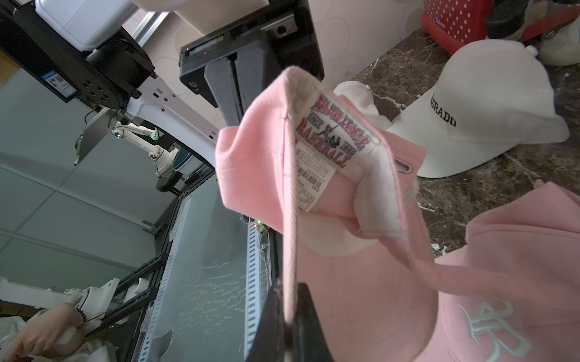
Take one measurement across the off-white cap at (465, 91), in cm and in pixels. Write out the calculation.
Real span ~ 15.2 cm
Edges: (454, 53), (487, 161)
Apparent span = sqrt((487 - 454)**2 + (161 - 53)**2) = 113 px
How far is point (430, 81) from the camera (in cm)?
42.9
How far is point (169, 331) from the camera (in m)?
0.504
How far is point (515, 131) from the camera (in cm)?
25.0
